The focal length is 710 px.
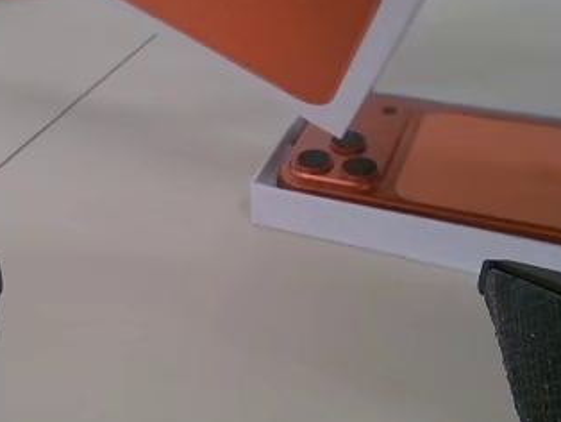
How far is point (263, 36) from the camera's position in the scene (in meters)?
0.226

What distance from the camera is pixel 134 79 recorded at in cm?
40.5

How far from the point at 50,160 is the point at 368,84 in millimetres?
183

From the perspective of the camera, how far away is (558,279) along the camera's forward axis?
92 millimetres

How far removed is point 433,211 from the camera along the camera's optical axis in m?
0.273

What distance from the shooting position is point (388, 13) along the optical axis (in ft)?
0.665

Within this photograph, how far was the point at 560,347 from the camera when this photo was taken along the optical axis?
0.087 metres

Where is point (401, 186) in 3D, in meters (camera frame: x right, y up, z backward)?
(0.046, 0.009, -0.284)

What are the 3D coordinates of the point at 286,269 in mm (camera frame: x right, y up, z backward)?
(2, -23, -279)

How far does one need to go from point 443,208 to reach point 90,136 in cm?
18.3

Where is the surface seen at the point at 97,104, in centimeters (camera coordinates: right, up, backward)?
(-10.1, 5.9, -38.2)

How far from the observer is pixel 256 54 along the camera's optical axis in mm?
232

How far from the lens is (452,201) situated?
0.276m

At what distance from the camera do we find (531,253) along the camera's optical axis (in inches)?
10.34
